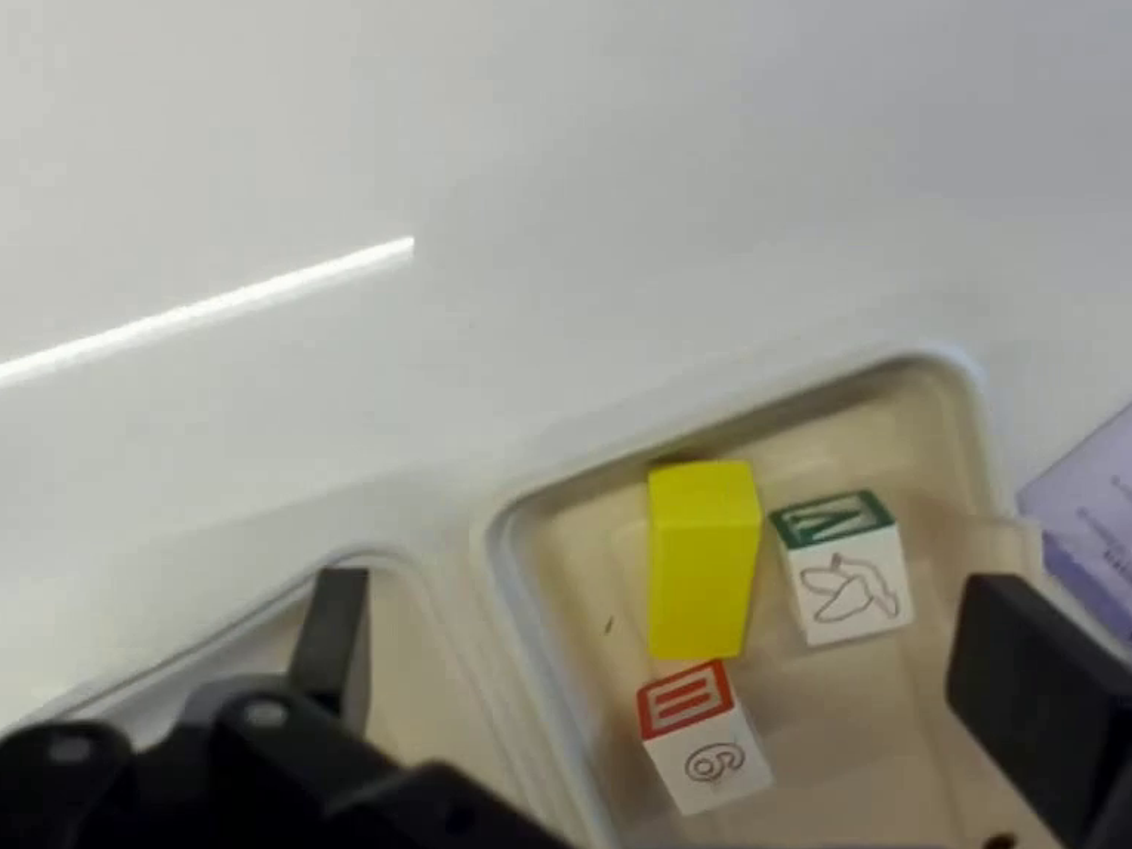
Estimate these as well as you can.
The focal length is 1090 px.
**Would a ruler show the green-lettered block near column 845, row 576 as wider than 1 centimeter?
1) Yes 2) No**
1)

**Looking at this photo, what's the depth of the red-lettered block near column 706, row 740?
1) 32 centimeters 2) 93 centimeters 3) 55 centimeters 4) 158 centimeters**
1)

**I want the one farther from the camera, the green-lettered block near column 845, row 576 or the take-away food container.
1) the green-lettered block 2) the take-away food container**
2)

